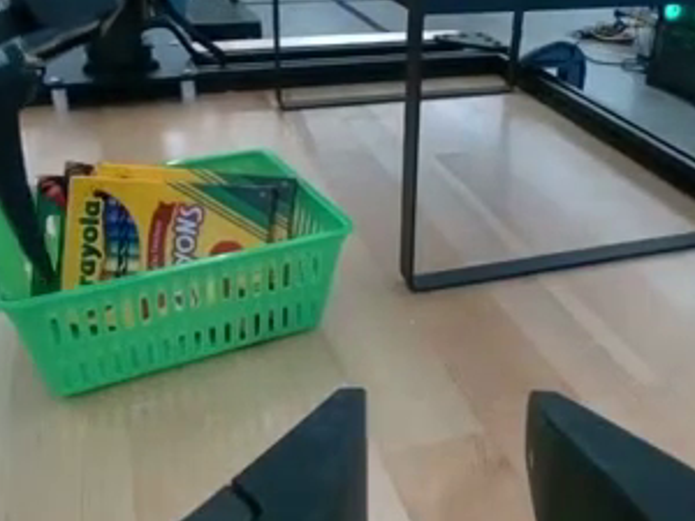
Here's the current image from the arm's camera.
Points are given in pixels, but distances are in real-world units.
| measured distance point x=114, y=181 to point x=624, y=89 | 3448 millimetres |
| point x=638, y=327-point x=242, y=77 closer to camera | point x=638, y=327 |
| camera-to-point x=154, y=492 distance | 278 millimetres |
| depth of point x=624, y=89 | 3433 millimetres |
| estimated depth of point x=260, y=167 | 413 millimetres |
